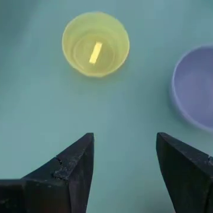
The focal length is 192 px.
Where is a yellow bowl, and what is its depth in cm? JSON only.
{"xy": [95, 44], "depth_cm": 38.0}
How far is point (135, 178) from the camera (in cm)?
35.0
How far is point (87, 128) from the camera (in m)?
0.359
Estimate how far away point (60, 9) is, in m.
0.399
